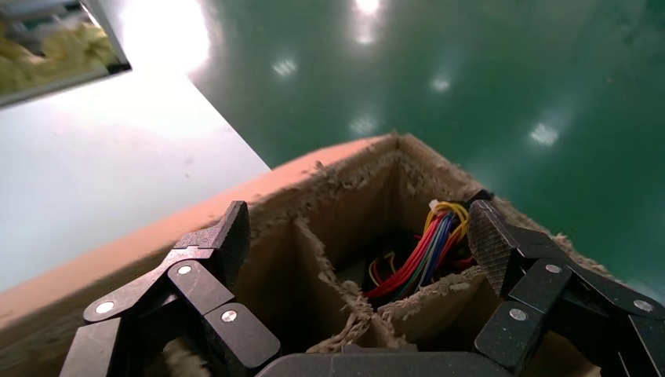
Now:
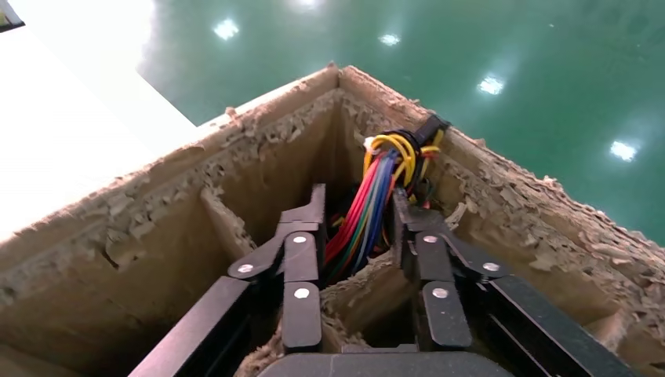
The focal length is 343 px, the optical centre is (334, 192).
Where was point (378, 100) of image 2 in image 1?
[428, 162]
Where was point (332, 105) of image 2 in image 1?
[392, 163]
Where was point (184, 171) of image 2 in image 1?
[284, 205]
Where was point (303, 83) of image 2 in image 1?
[372, 146]
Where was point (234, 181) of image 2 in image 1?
[314, 213]
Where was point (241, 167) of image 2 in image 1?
[321, 204]
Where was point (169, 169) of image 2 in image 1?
[276, 202]
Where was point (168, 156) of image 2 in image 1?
[276, 193]
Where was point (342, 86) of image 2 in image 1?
[400, 148]
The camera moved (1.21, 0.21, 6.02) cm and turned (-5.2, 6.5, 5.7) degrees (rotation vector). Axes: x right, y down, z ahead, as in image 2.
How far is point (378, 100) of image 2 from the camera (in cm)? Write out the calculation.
In image 1: (428, 162)
Lens distortion: small
Without the rotation = (428, 162) rotated by (5.2, -6.5, -5.7) degrees = (383, 124)
Disparity in y = 124 − 100 = 24 px
Pixels from centre = 124 − 192 = -68 px
Depth = (focal length × move down − pixels from centre × move ahead) ÷ disparity = (343 × 0.21 − (-68) × 6.02) ÷ 24 = (72.03 − (-409.36)) ÷ 24 = 481.39 ÷ 24 = 20.1 cm
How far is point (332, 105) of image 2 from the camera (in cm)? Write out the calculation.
In image 1: (392, 163)
Lens distortion: small
Without the rotation = (392, 163) rotated by (5.2, -6.5, -5.7) degrees = (348, 128)
Disparity in y = 128 − 105 = 23 px
Pixels from centre = 128 − 192 = -64 px
Depth = (focal length × move down − pixels from centre × move ahead) ÷ disparity = (343 × 0.21 − (-64) × 6.02) ÷ 23 = (72.03 − (-385.28)) ÷ 23 = 457.31 ÷ 23 = 19.9 cm
